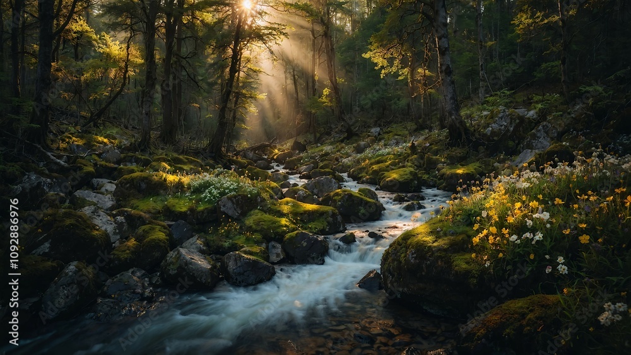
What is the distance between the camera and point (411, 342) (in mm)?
5117

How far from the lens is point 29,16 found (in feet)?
76.9

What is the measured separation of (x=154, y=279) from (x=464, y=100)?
3205 centimetres

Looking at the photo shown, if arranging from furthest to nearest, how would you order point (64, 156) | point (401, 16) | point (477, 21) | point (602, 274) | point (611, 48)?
point (477, 21), point (611, 48), point (401, 16), point (64, 156), point (602, 274)

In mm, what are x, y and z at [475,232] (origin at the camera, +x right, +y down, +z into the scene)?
(2834, 973, 5969)

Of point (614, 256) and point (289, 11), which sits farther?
point (289, 11)

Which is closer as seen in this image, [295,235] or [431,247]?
[431,247]

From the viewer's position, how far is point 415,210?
12781 mm

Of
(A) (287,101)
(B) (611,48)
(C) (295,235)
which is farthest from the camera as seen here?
(A) (287,101)

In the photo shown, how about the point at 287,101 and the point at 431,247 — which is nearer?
the point at 431,247

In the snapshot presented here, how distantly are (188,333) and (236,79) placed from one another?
19.8 meters

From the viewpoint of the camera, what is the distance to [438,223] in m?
6.78

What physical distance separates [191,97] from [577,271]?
38746mm

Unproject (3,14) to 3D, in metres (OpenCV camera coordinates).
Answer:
(-19.65, -10.29, 21.22)

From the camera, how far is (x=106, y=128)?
2180 cm

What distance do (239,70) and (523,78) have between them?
79.6 feet

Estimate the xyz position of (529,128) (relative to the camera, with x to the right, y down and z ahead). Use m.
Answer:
(10.75, -2.48, 16.95)

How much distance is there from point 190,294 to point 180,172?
8826 millimetres

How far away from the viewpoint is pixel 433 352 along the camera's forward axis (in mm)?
4730

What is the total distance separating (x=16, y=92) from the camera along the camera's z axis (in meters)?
14.7

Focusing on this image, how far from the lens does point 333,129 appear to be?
41.7m

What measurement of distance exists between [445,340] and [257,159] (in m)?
25.0

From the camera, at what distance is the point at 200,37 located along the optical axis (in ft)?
67.1
